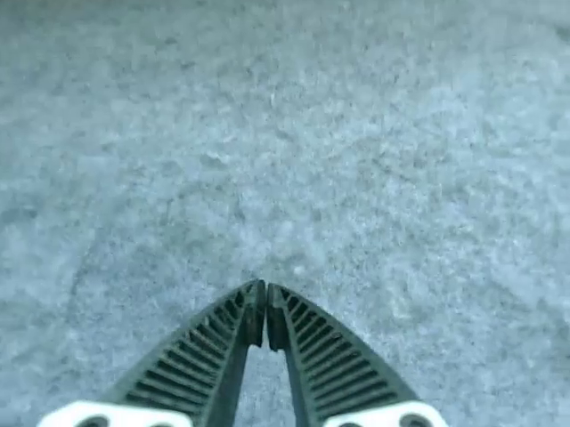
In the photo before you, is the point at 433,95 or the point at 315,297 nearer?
the point at 315,297

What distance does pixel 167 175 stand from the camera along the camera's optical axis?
210 mm

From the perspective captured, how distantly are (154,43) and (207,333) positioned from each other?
220 mm

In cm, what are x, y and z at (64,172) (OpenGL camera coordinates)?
(-12.5, 2.3, -21.9)

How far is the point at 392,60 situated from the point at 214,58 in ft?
0.349

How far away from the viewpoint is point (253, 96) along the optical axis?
8.99 inches

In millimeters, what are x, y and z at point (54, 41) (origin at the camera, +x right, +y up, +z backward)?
(-162, 116, -270)

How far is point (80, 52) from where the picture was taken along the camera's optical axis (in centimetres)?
26.2

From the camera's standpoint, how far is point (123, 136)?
226 mm

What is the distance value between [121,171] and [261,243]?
89mm

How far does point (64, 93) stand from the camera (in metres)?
0.246

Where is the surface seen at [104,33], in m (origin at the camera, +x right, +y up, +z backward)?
(-0.127, 0.120, -0.268)

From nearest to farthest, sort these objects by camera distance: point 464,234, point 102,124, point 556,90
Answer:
point 464,234, point 556,90, point 102,124

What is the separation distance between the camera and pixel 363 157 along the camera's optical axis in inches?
7.93

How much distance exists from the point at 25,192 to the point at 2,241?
29mm

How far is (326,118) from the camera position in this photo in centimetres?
21.5

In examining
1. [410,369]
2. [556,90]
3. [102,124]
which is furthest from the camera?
[102,124]

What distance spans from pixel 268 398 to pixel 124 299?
79 millimetres

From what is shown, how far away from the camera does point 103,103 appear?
239mm

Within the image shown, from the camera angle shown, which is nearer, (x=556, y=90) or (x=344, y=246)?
(x=344, y=246)

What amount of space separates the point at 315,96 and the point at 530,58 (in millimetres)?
116

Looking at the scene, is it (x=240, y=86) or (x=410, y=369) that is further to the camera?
(x=240, y=86)

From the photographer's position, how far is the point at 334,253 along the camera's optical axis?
181 millimetres
